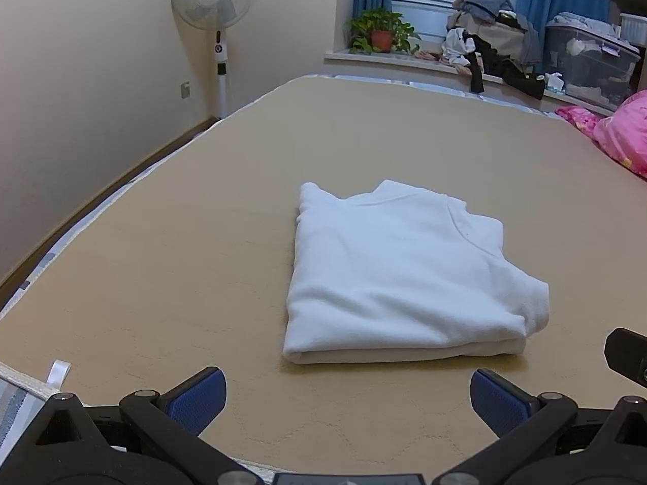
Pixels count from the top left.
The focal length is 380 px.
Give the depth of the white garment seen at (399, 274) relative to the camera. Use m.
0.363 m
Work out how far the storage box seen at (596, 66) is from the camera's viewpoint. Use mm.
1614 mm
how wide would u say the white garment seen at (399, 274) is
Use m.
0.224 m
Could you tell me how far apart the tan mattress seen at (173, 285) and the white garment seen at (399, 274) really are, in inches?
9.6 in
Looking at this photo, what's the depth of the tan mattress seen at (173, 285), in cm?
38.4 cm
